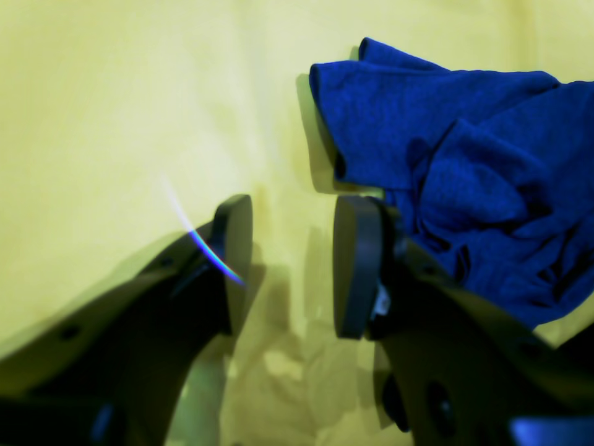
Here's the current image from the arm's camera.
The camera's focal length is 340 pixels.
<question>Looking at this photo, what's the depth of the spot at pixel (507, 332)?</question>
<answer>6.0 cm</answer>
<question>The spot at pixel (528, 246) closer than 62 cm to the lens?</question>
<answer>yes</answer>
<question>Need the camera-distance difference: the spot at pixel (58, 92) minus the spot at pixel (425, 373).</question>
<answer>5.4 cm</answer>
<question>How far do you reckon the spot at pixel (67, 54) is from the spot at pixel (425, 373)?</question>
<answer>16.3 cm</answer>
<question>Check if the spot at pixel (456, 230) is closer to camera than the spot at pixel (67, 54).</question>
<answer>no</answer>
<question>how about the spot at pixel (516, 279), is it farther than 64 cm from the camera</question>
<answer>no</answer>
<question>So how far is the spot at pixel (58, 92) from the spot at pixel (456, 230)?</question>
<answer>23.2 cm</answer>
